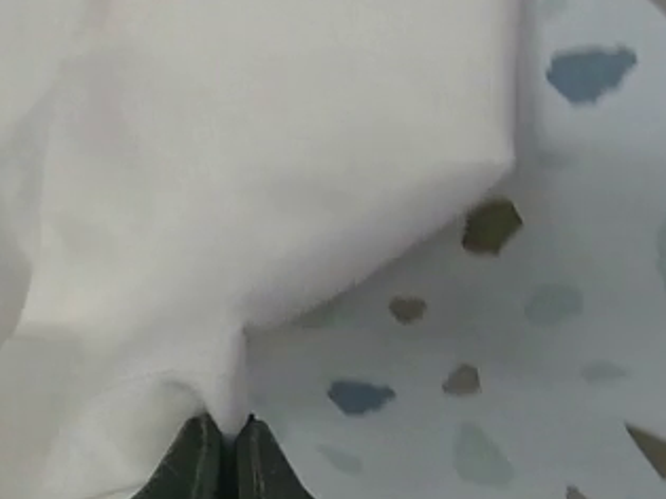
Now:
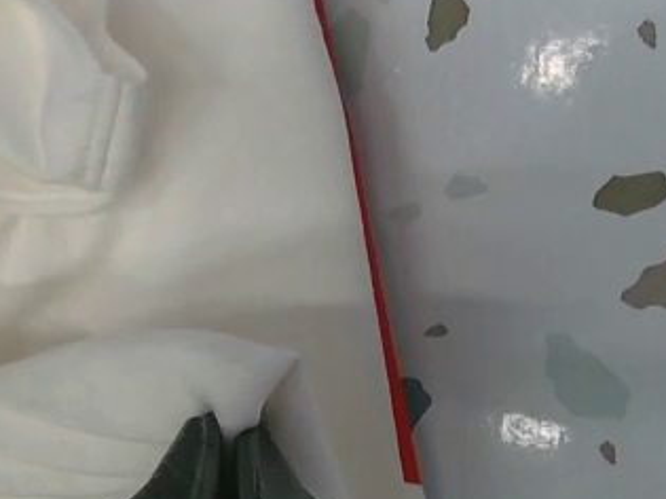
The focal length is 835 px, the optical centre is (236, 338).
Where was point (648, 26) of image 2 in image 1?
out of view
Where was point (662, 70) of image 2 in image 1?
out of view
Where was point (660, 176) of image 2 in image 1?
out of view
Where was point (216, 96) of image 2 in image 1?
out of view
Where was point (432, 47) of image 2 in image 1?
out of view
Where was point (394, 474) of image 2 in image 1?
out of view
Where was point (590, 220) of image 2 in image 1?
out of view
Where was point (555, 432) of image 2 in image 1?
out of view
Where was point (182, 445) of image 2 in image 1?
on the gripper
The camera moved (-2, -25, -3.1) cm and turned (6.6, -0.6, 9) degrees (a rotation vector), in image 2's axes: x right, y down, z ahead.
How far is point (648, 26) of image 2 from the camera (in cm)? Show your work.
Match in image 1: out of view, so can't triangulate
Estimated depth ~ 15.8 cm
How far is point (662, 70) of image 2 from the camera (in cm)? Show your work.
Match in image 1: out of view, so can't triangulate
Estimated depth ~ 15.9 cm
